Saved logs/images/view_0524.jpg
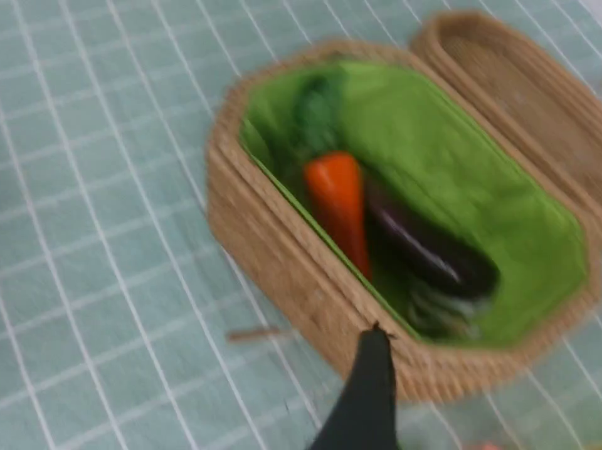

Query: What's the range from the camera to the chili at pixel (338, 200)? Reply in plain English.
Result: It's 40.5 cm away.
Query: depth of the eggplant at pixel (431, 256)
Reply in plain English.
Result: I'd say 39.5 cm.
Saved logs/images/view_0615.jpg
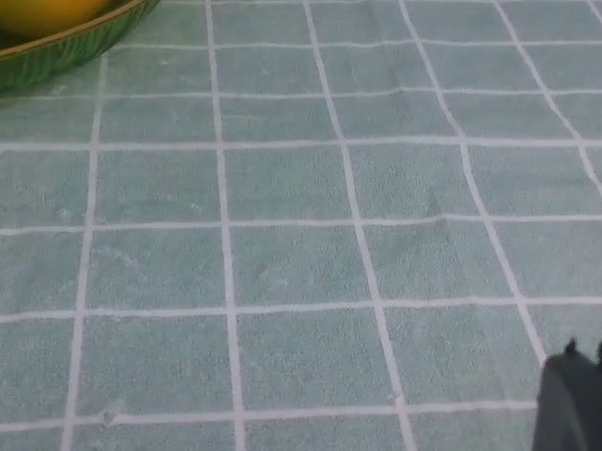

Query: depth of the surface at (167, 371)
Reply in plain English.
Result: 26.2 cm or so.
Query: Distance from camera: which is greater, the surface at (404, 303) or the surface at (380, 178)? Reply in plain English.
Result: The surface at (380, 178), it's more distant.
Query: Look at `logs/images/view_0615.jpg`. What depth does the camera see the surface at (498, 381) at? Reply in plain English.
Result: That's 26.9 cm.
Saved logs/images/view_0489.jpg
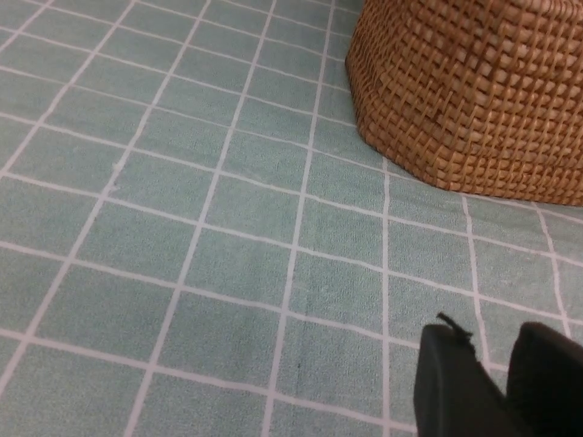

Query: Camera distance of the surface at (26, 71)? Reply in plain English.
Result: About 31.2 cm.
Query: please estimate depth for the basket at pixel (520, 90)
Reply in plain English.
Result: 28.5 cm, roughly.
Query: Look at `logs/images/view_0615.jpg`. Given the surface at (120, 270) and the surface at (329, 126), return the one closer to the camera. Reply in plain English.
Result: The surface at (120, 270) sits closer.
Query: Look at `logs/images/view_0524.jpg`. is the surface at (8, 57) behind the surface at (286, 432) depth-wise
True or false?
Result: true
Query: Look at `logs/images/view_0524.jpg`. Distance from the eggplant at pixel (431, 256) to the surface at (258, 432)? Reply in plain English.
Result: 17.4 cm
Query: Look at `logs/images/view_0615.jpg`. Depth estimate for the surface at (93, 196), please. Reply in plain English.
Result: It's roughly 31.5 cm from the lens.
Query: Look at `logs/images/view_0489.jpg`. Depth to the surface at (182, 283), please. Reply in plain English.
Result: The depth is 23.5 cm.
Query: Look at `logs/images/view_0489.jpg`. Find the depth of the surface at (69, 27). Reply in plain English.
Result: It's roughly 35.4 cm from the lens.
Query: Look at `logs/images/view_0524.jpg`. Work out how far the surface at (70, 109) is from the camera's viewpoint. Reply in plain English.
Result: Maybe 52.0 cm.
